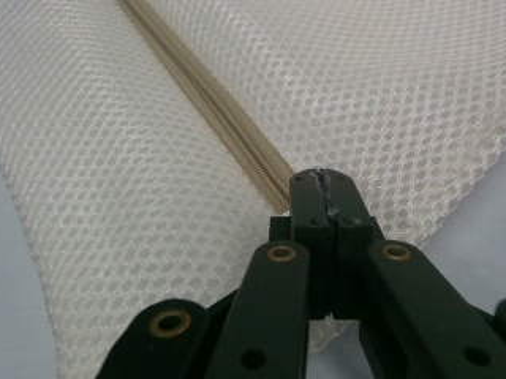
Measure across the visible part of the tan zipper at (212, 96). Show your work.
True span ≈ 1.3 cm
Opposite edges: (198, 108), (223, 89)
Span in pixels = √((223 - 198)² + (108 - 89)²) = 31 px
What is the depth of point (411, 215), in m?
0.096
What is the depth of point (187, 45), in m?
0.160
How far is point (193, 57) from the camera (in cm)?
15.4
